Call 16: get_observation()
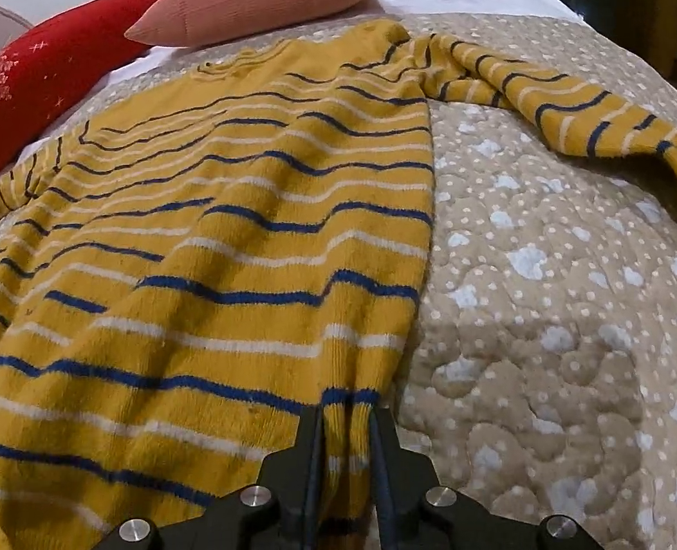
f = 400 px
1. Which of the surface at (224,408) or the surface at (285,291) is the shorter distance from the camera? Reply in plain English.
The surface at (224,408).
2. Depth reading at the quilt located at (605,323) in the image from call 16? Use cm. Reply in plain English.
Depth: 12.6 cm.
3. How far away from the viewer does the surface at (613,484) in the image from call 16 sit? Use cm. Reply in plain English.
I'd say 9.2 cm.
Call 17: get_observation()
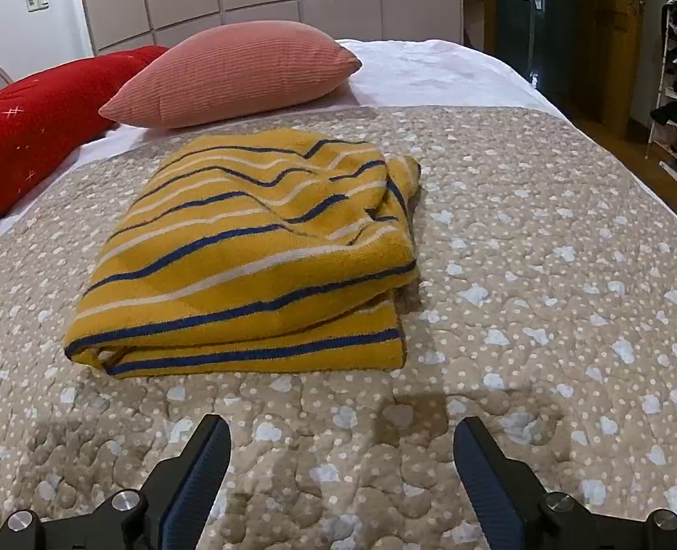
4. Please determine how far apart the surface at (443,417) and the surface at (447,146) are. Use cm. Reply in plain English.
Just about 33.7 cm.
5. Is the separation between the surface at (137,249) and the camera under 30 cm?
yep
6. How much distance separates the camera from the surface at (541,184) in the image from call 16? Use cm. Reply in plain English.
Around 18.3 cm.
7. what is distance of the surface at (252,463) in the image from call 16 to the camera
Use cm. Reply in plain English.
Its depth is about 11.3 cm.
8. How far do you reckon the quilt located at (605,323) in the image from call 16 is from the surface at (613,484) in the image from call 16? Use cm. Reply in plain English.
6.1 cm
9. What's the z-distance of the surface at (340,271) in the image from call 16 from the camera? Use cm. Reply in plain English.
Depth: 15.0 cm.
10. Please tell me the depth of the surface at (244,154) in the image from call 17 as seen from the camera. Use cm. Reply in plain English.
I'd say 28.2 cm.
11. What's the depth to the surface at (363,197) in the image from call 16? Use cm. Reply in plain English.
It's 17.9 cm away.
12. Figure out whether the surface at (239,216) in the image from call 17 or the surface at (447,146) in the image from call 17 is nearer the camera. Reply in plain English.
Pretty sure it's the surface at (239,216) in the image from call 17.
